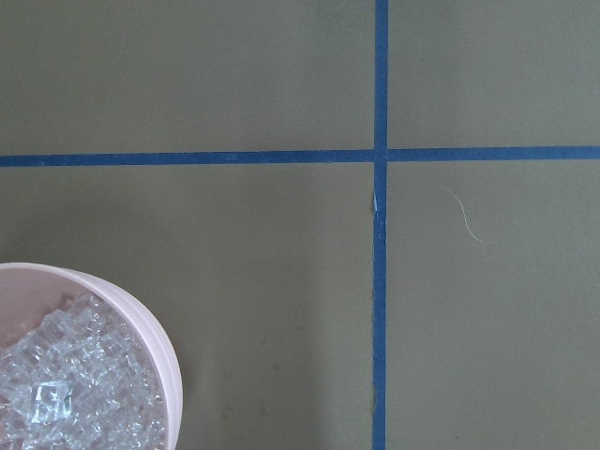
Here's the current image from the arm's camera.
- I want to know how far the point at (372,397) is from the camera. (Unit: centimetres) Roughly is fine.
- Around 35 cm.
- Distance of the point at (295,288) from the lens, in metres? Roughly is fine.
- The point at (295,288) sits about 0.35 m away.
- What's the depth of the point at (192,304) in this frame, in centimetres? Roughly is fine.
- Its depth is about 36 cm.
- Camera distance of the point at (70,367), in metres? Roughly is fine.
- That's 0.32 m.
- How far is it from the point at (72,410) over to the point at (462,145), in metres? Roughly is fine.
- Straight line: 0.35 m.
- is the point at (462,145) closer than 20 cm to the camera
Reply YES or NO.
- NO.
